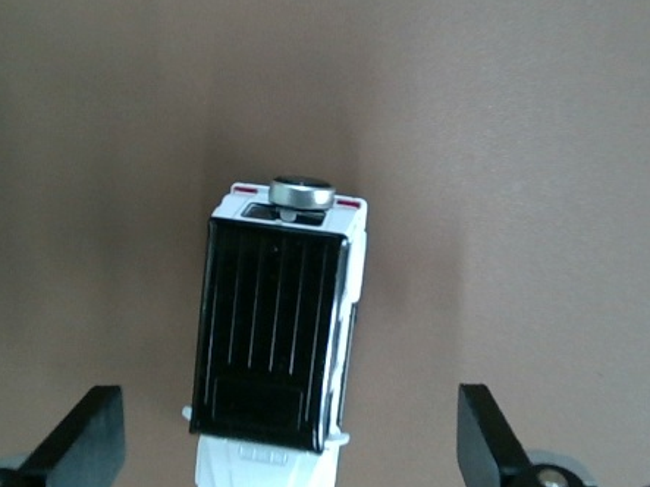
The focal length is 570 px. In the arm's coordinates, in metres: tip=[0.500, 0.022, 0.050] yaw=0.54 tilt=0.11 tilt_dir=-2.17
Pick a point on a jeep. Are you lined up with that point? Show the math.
Jeep: at (279, 360)
Spot straight below the gripper: (295, 384)
Error right in the image ≈ -0.005 m
Error up in the image ≈ 0.007 m
Image right, in the arm's axes = (cos(yaw), sin(yaw)) = (cos(0.54), sin(0.54)) = (0.858, 0.514)
Image up, in the arm's axes = (-sin(yaw), cos(yaw)) = (-0.514, 0.858)
Move = error right × image right + error up × image up = -0.005 × (0.858, 0.514) + 0.007 × (-0.514, 0.858) = (-0.008, 0.003) m
Goal = tip + move = (0.500, 0.022) + (-0.008, 0.003) = (0.492, 0.025) m
Length of the move = √((-0.008)² + 0.003²) = 0.009 m
Lined up (within 0.02 m)? 0.009 < 0.02, so yes
